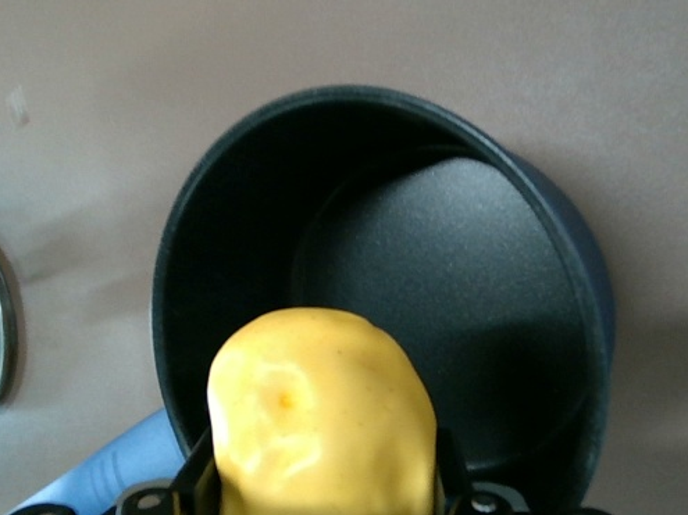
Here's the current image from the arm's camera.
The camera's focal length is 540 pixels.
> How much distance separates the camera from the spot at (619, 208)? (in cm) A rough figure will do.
About 20 cm
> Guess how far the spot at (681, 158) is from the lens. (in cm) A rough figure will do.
About 19 cm
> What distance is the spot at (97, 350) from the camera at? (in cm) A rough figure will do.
About 39 cm
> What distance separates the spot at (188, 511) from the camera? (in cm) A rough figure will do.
About 12 cm
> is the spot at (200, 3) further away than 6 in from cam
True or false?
True
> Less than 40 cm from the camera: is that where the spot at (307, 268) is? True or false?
True
